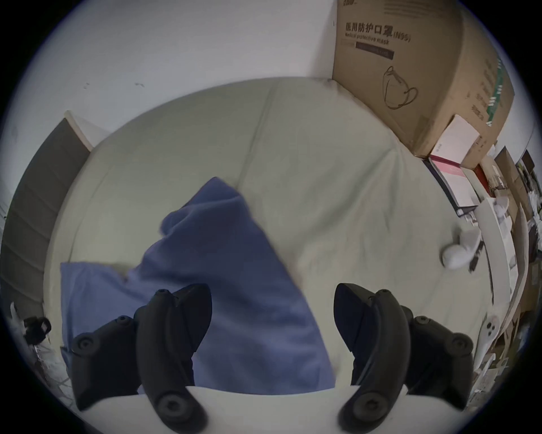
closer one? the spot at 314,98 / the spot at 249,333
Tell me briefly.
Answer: the spot at 249,333
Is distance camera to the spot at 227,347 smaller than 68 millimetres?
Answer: no
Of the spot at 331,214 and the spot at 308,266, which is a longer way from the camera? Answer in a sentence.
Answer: I think the spot at 331,214.
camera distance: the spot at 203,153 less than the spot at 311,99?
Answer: yes
